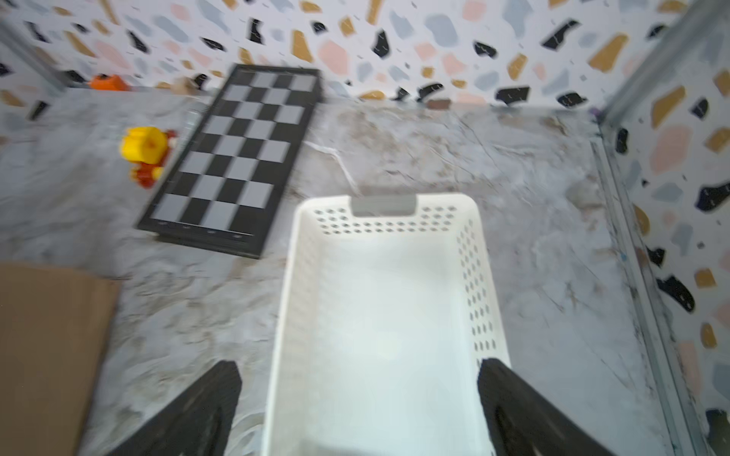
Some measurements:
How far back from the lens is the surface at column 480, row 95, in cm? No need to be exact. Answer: 48
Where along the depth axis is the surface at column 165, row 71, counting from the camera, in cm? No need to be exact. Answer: 57
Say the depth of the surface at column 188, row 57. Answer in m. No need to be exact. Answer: 0.53
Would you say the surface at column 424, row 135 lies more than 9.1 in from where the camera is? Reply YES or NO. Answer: YES
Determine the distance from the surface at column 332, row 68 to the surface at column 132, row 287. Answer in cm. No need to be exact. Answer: 48
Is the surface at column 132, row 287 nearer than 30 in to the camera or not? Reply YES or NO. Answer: YES
